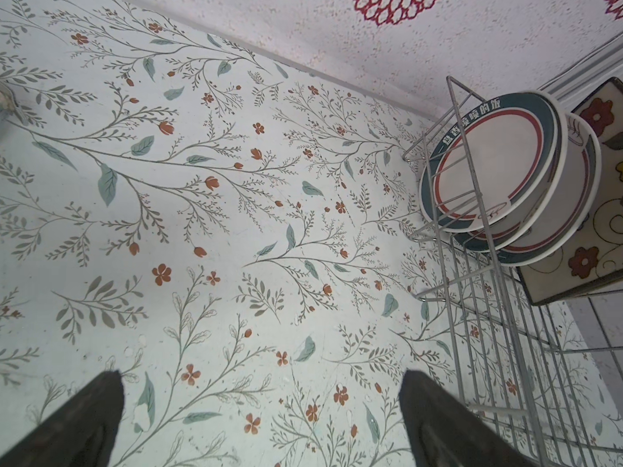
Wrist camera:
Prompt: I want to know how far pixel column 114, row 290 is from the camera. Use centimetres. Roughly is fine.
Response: 21cm, roughly.

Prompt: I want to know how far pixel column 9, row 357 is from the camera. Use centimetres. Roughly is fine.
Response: 16cm, roughly.

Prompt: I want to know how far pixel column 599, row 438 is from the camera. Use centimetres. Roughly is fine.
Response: 51cm, roughly.

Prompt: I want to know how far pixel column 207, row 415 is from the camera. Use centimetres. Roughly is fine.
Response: 22cm, roughly.

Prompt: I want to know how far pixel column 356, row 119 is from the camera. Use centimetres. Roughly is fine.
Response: 49cm, roughly.

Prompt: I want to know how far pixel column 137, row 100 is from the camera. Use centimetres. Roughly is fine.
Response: 28cm, roughly.

